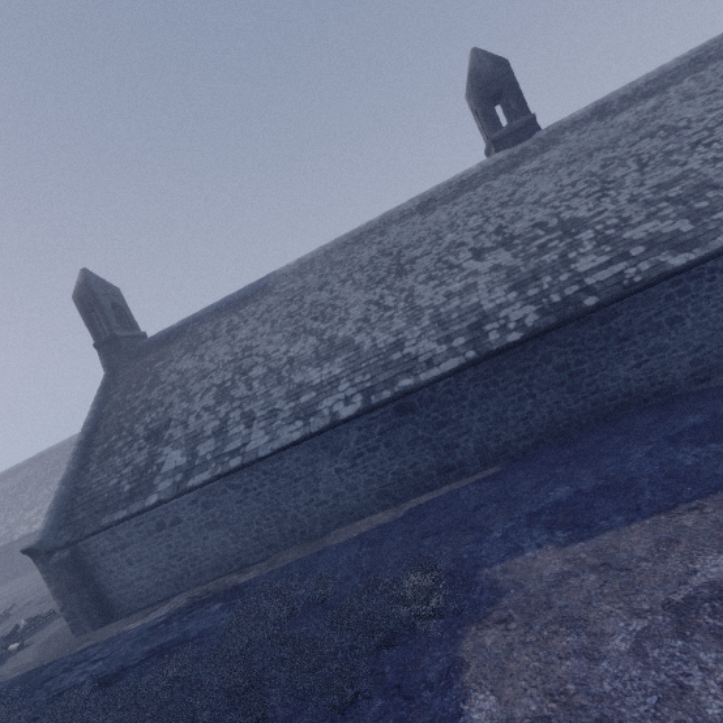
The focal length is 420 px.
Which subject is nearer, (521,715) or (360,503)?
(521,715)

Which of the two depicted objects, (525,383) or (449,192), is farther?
(449,192)

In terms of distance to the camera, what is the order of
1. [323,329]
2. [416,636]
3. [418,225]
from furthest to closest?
[418,225] → [323,329] → [416,636]

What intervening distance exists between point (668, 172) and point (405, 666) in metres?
14.1

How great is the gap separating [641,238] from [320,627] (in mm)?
11711

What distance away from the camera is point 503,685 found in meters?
4.65

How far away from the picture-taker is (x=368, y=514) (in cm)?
1172

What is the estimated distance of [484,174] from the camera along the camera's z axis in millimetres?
16174

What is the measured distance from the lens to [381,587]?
717 centimetres

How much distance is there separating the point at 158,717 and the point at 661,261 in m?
13.9

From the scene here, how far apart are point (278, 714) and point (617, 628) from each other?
4.81 m

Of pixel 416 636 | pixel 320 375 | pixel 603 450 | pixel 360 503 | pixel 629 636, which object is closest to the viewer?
pixel 629 636

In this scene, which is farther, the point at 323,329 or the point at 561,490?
the point at 323,329

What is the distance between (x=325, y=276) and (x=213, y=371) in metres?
5.53

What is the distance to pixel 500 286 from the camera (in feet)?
38.9

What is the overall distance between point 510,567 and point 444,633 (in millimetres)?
1563

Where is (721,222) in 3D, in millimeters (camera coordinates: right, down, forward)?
(8770, -3377, 9909)

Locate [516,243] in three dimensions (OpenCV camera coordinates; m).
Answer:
(4.77, -3.61, 12.74)

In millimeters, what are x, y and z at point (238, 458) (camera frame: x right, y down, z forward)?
(-3570, 2850, 12254)

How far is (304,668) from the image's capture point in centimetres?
608

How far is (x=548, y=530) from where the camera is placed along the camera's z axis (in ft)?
23.3

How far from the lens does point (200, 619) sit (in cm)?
1035

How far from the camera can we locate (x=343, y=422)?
37.5ft
